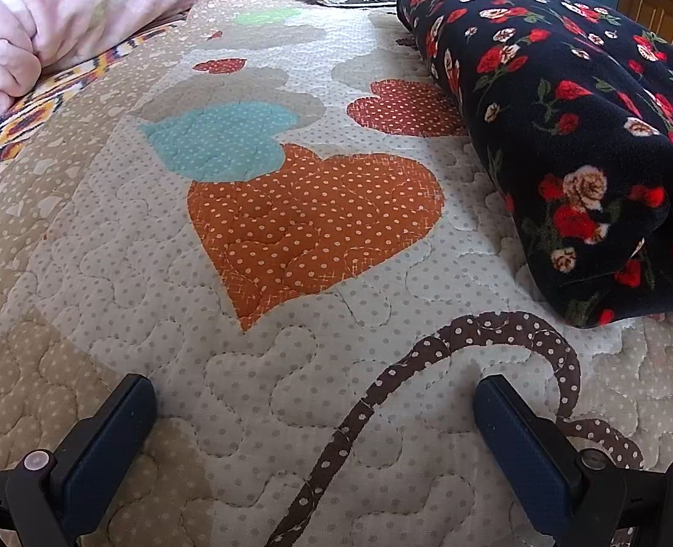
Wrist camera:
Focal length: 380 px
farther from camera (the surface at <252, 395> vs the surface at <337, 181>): the surface at <337, 181>
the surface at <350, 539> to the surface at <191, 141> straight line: 8.1 inches
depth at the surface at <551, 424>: 3.2 inches
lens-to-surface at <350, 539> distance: 3.4 inches
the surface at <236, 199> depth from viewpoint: 6.5 inches
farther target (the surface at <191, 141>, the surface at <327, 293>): the surface at <191, 141>
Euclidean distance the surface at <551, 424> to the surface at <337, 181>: 5.4 inches
